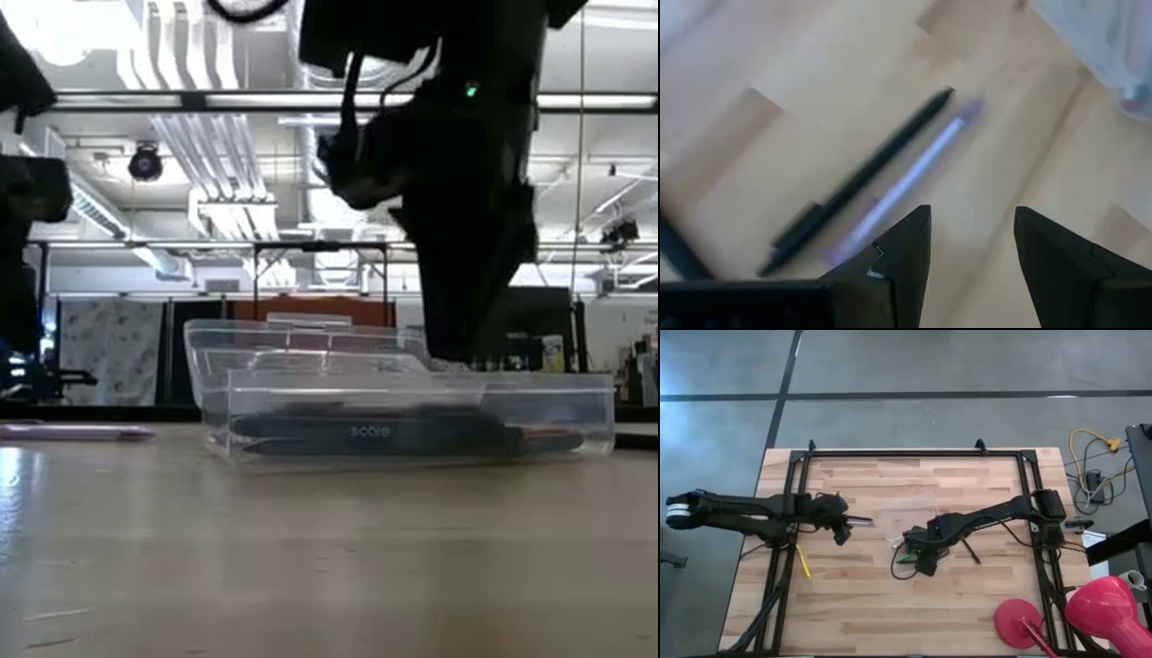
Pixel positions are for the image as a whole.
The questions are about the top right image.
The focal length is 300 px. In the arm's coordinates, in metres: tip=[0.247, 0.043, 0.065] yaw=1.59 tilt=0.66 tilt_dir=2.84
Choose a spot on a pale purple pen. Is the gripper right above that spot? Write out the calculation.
Pale purple pen: at (912, 173)
Where the gripper would land: (935, 230)
Gap right in the picture ≈ -0.014 m
Gap up in the picture ≈ 0.034 m
Picture right, in the arm's axes = (cos(yaw), sin(yaw)) = (cos(1.59), sin(1.59)) = (-0.019, 1.000)
Picture up, in the arm's axes = (-sin(yaw), cos(yaw)) = (-1.000, -0.019)
Move = gap right × picture right + gap up × picture up = -0.014 × (-0.019, 1.000) + 0.034 × (-1.000, -0.019) = (-0.034, -0.015) m
New position = tip + move = (0.247, 0.043) + (-0.034, -0.015) = (0.213, 0.028) m
Distance to move = √((-0.034)² + (-0.015)²) = 0.037 m
Lined up (within 0.02 m)? 0.037 ≥ 0.02, so no
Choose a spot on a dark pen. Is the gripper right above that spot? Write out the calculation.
Dark pen: at (867, 178)
Where the gripper would land: (935, 230)
Gap right in the picture ≈ -0.041 m
Gap up in the picture ≈ 0.030 m
Picture right, in the arm's axes = (cos(yaw), sin(yaw)) = (cos(1.59), sin(1.59)) = (-0.019, 1.000)
Picture up, in the arm's axes = (-sin(yaw), cos(yaw)) = (-1.000, -0.019)
Move = gap right × picture right + gap up × picture up = -0.041 × (-0.019, 1.000) + 0.030 × (-1.000, -0.019) = (-0.029, -0.042) m
New position = tip + move = (0.247, 0.043) + (-0.029, -0.042) = (0.218, 0.001) m
Distance to move = √((-0.029)² + (-0.042)²) = 0.051 m
Lined up (within 0.02 m)? 0.051 ≥ 0.02, so no
